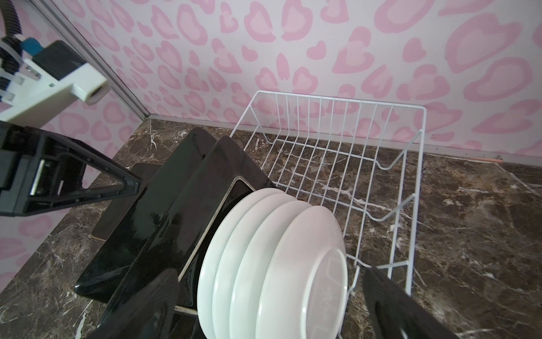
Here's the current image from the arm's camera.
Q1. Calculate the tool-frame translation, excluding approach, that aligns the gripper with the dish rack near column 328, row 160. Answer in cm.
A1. 13.6 cm right / 9.2 cm down

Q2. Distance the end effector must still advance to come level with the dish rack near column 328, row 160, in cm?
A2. 34.7 cm

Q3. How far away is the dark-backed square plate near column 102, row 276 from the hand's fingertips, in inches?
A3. 7.8 in

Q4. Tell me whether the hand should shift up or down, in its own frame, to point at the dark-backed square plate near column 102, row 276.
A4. down

